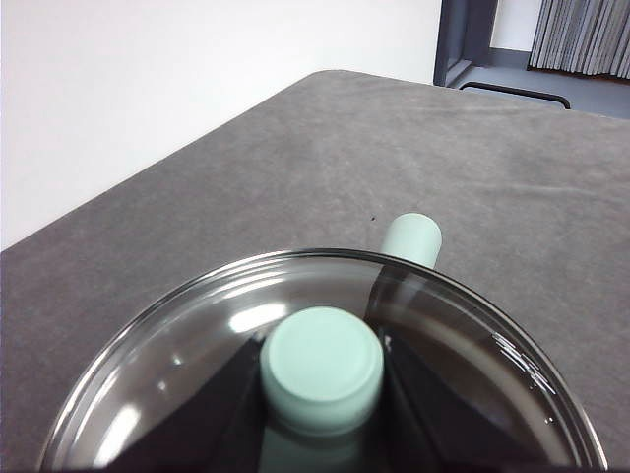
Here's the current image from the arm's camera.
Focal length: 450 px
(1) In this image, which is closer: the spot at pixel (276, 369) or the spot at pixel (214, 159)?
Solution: The spot at pixel (276, 369) and the spot at pixel (214, 159) differ in depth, and the closer of them is the spot at pixel (276, 369).
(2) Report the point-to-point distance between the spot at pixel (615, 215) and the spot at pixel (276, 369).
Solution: The vector from the spot at pixel (615, 215) to the spot at pixel (276, 369) has a length of 46.6 centimeters.
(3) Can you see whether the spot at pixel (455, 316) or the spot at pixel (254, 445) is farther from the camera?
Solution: Checking the spot at pixel (455, 316) against the spot at pixel (254, 445), the farther from the camera turns out to be the spot at pixel (455, 316).
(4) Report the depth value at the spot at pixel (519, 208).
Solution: The distance from the camera to the spot at pixel (519, 208) comes out to 46.5 centimeters.
